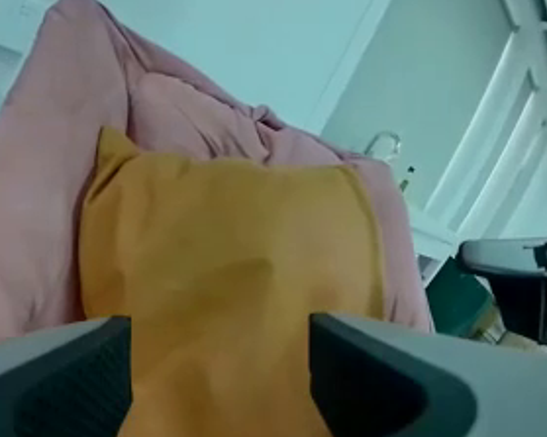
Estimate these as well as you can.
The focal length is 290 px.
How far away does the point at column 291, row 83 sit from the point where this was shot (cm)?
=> 106.2 cm
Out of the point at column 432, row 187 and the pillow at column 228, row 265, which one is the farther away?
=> The point at column 432, row 187
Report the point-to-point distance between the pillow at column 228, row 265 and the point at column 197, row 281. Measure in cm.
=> 2.8 cm
